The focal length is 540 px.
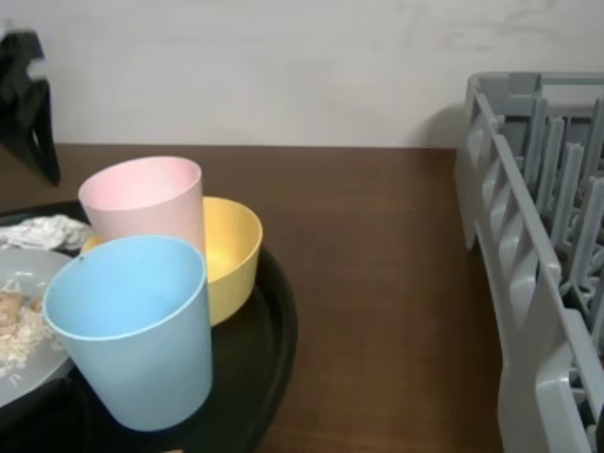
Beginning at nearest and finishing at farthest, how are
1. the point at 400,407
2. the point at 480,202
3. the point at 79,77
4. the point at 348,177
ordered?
the point at 400,407 < the point at 480,202 < the point at 348,177 < the point at 79,77

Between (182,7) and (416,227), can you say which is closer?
(416,227)

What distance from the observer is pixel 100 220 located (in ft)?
1.123

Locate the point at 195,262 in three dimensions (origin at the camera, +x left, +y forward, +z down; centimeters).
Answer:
(5.5, 28.8, 1.9)

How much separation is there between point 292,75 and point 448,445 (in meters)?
0.430

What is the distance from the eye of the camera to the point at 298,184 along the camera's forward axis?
552mm

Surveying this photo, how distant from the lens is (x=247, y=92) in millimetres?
612

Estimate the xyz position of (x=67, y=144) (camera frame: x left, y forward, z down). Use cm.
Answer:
(28.7, 68.0, -10.2)

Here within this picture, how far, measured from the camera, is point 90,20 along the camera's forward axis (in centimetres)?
59.8

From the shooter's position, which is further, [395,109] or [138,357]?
[395,109]

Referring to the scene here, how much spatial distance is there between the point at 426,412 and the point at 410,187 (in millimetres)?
279

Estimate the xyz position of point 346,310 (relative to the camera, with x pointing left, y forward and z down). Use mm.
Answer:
(-32, 379, 59)

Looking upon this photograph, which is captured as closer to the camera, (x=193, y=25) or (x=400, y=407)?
(x=400, y=407)

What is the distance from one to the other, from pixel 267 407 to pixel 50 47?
1.715ft

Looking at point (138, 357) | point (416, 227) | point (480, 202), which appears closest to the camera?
point (138, 357)

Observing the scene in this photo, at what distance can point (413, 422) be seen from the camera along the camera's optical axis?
295mm

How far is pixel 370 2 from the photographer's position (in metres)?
0.540

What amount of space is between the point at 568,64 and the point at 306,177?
0.975 ft

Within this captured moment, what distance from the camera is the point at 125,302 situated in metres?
0.311

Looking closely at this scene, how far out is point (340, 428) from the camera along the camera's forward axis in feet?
0.968

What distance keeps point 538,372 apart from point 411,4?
418 millimetres

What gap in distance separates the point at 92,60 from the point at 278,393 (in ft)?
1.597

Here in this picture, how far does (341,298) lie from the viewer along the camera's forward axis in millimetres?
391
